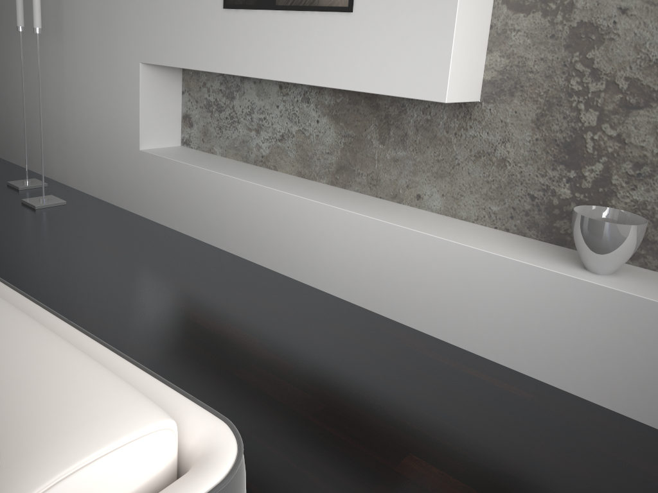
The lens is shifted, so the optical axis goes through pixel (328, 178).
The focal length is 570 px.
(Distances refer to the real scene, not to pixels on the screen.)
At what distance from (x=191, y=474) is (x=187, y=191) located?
8.42 feet

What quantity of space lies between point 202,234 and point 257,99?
0.76 meters

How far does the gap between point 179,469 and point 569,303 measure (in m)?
1.56

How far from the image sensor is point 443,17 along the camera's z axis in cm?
194

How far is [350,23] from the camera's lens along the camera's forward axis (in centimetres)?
219

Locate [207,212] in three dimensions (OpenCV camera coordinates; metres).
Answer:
(-0.62, 0.17, 2.89)

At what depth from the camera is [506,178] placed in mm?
2164

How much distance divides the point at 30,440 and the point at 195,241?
2.52 metres

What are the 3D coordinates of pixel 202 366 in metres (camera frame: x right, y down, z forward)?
(-0.41, 0.60, 1.82)

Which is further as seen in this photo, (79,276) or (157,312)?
(79,276)

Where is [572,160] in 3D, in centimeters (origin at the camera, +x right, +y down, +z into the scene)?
(86, -6, 201)

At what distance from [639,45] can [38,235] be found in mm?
2749

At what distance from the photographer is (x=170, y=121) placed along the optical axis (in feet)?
10.9

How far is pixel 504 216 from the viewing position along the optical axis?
2.19 metres

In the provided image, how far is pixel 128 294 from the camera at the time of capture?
2278 millimetres

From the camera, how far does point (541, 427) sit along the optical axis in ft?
5.39

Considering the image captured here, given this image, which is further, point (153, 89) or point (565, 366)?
point (153, 89)

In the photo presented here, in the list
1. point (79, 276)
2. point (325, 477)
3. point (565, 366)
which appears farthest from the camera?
point (79, 276)

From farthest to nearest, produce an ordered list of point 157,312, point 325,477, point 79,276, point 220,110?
point 220,110 > point 79,276 > point 157,312 > point 325,477

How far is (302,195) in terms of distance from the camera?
249 cm

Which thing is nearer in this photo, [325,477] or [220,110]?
[325,477]

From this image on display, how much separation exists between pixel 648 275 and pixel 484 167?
26.5 inches

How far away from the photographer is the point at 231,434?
1.76ft
